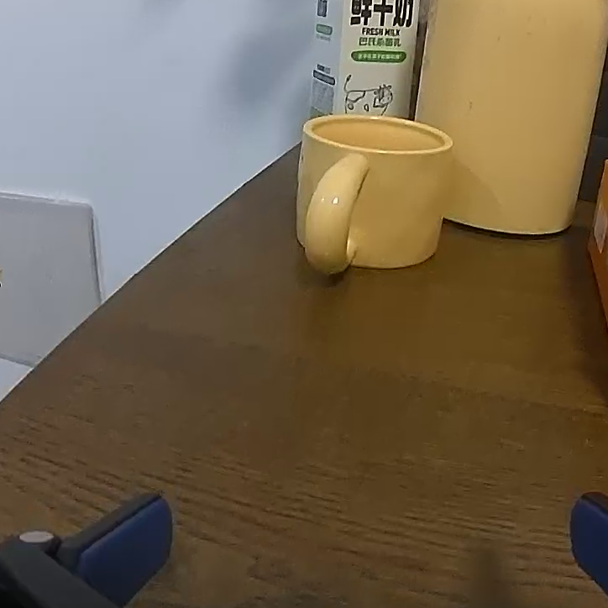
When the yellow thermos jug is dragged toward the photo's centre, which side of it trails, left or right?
right
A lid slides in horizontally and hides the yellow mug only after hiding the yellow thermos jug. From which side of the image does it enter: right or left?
right
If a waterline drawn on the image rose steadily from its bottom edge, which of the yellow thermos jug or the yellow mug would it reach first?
the yellow mug
